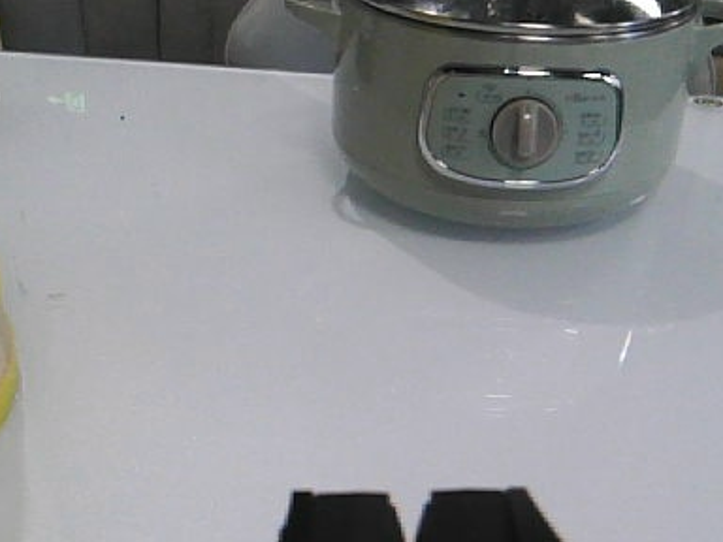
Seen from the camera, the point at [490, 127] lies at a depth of 21.5 in.
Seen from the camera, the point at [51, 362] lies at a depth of 19.3 in.
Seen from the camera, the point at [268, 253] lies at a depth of 23.2 in.
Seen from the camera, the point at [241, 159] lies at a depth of 27.8 in.
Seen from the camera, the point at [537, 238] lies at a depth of 24.1 in.
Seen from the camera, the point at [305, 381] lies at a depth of 18.8 in.
